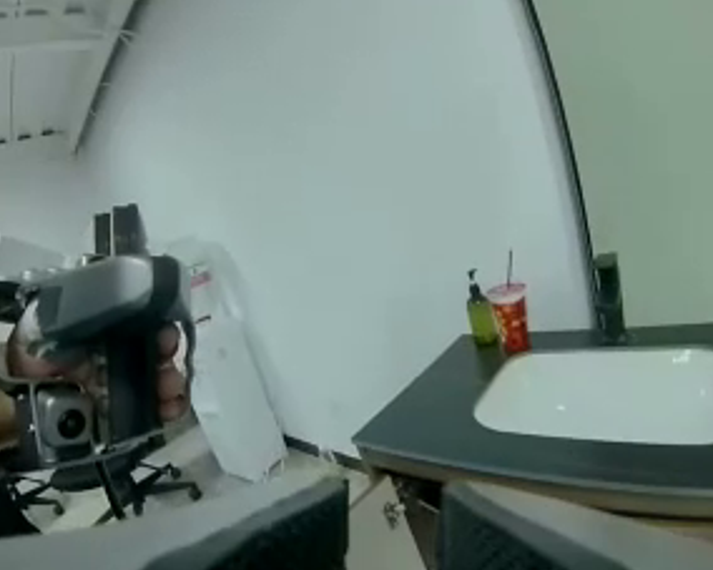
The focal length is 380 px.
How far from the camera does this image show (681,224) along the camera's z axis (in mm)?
661

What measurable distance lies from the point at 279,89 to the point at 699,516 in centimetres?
145.5

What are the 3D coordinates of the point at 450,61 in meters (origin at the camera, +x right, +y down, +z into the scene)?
(0.214, -0.537, 0.809)

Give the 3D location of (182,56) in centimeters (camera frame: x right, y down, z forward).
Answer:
(-81.8, -104.2, 154.0)

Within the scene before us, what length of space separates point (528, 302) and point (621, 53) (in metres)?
0.628

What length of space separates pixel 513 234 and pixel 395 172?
36.8 centimetres

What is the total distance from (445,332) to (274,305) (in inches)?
31.97

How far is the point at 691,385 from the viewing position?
0.452 metres

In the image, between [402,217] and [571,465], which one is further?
[402,217]

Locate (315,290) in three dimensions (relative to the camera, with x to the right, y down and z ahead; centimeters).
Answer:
(-15.3, 1.8, 139.4)

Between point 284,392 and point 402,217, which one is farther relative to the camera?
point 284,392

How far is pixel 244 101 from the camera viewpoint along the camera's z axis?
1.344 meters

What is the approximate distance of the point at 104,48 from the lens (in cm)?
185.0

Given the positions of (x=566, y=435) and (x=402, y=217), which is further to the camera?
(x=402, y=217)

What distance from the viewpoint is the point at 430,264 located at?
3.377 ft

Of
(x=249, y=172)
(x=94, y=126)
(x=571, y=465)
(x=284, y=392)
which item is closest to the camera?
(x=571, y=465)

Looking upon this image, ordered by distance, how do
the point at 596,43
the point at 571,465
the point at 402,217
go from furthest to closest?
the point at 402,217
the point at 596,43
the point at 571,465

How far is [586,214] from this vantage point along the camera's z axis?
0.806 metres

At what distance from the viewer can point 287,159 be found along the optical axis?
4.208 ft

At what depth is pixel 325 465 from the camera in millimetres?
1754

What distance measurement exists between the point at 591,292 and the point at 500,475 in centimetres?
57.5

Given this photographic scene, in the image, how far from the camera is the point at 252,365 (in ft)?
5.984

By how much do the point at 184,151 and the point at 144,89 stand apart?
1.874 feet
